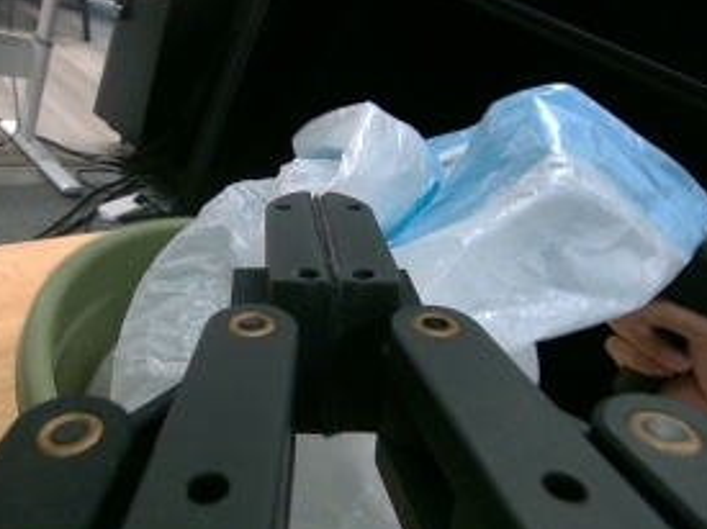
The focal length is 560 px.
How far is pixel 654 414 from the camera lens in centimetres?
6.5

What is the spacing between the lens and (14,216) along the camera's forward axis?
155.0 cm

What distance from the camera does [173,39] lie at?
1684 mm

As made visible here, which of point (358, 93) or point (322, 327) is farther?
point (358, 93)

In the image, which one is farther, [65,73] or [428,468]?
[65,73]

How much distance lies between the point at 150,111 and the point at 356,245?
74.29 inches

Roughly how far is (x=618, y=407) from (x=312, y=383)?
4.3cm

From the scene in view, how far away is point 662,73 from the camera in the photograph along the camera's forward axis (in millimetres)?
1092

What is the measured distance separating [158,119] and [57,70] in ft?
4.26

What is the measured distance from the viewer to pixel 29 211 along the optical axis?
1.61 metres

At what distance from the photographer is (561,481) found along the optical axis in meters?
0.06

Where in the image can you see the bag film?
[507, 232]

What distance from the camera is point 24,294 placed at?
1.467ft

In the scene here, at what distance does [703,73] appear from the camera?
3.726 ft

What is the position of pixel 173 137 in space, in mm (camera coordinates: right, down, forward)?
(-610, -431, 1821)

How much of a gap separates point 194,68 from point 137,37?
0.790 feet

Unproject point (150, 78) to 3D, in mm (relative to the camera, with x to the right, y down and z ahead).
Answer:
(-663, -610, 1742)

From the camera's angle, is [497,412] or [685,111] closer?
[497,412]
